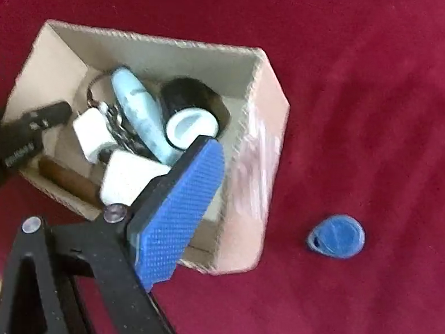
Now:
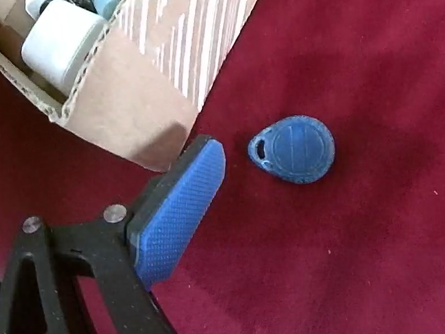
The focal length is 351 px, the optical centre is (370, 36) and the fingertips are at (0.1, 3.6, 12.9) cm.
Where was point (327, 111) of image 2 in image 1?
[353, 207]
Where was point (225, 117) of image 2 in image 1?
[284, 223]
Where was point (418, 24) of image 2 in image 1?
[404, 135]
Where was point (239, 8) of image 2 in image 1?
[275, 147]
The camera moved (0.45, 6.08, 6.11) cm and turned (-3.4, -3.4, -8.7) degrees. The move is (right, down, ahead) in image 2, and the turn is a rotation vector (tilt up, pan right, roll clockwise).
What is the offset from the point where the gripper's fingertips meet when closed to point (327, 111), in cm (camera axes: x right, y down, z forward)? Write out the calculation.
Match in image 1: (353, 207)
Lens distortion: too large to triangulate
Estimated depth ~ 14.1 cm
Right of the camera = (x - centre x) * depth / focal length = (327 - 370) * 14.1 / 351 = -1.7 cm
Down from the camera = (y - centre y) * depth / focal length = (111 - 36) * 14.1 / 351 = 3.0 cm
Offset = (right, down, depth) - fingertips = (-1.7, 3.0, 14.1) - (0.1, 3.6, 12.9) = (-1.8, -0.6, 1.2) cm
Between the fingers? maybe
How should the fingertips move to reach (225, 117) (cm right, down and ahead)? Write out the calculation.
Match in image 1: (284, 223)
Lens distortion: too large to triangulate
Estimated depth ~ 13.8 cm
Right of the camera ~ -6.2 cm
Down from the camera ~ 3.4 cm
Offset = (right, down, depth) - fingertips = (-6.2, 3.4, 13.8) - (0.1, 3.6, 12.9) = (-6.3, -0.2, 0.9) cm
Between the fingers? no
